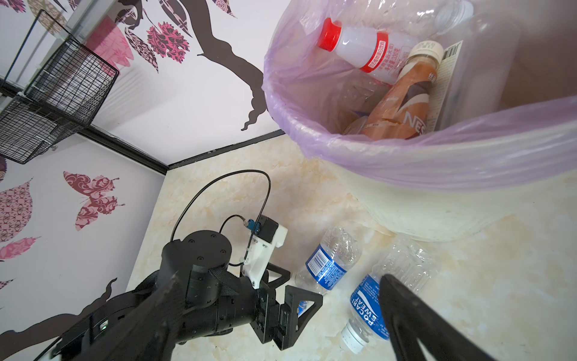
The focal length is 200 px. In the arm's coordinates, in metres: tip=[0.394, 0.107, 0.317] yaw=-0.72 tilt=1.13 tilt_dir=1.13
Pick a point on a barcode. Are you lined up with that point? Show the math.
Barcode: pixel (319, 260)
Going straight down, the gripper lands at: (369, 304)
Error right in the image ≈ -0.065 m
Error up in the image ≈ 0.060 m
Image right, in the arm's axes = (cos(yaw), sin(yaw)) = (cos(-0.72), sin(-0.72)) = (0.752, -0.659)
Image up, in the arm's axes = (-sin(yaw), cos(yaw)) = (0.659, 0.752)
Move = error right · image right + error up · image up = -0.065 · (0.752, -0.659) + 0.060 · (0.659, 0.752) = (-0.009, 0.088) m
Goal = tip + move = (0.394, 0.107) + (-0.009, 0.088) = (0.385, 0.195) m
Length of the move = √((-0.009)² + 0.088²) = 0.088 m
Lined up (within 0.02 m)? 0.088 ≥ 0.02, so no
